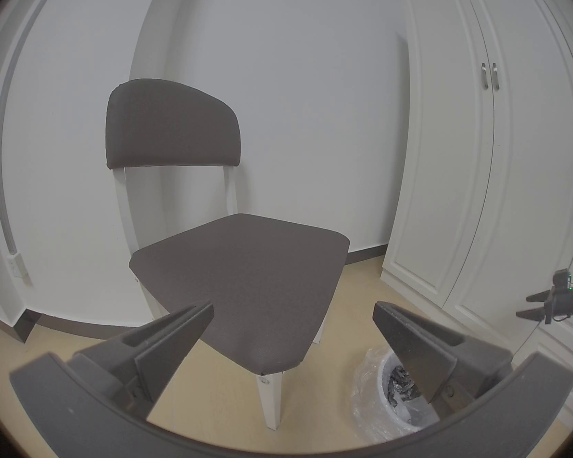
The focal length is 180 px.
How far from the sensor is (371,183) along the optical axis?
37.28 inches

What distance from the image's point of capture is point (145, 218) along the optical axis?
1.548 ft

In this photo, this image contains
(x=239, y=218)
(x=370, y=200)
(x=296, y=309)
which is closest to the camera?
(x=296, y=309)

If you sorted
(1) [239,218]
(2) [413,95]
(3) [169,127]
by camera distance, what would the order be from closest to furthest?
(3) [169,127] < (1) [239,218] < (2) [413,95]

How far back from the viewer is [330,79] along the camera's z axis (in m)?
0.65

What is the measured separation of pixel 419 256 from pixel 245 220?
78.8 centimetres

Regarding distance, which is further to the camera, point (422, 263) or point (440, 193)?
point (422, 263)

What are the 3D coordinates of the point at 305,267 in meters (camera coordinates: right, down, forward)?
(0.032, 0.067, 0.300)

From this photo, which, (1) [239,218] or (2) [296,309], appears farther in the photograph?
(1) [239,218]

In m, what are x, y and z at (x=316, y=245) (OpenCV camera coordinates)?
(0.065, 0.037, 0.381)

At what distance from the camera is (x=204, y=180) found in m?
0.64

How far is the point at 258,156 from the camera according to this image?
0.69 metres

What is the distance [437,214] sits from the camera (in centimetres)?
60.1

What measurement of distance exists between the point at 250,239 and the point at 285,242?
0.250ft

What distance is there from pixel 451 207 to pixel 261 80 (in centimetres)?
92.9

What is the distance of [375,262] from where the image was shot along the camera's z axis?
1.15 m

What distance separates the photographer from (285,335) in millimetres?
176

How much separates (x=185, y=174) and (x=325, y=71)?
2.533 feet

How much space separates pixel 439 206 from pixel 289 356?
806 mm

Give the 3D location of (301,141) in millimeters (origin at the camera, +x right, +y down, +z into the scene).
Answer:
(67, -385, 724)

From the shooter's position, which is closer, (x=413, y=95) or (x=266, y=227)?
(x=266, y=227)

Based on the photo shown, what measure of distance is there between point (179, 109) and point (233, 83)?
14.23 inches

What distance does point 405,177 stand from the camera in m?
0.73
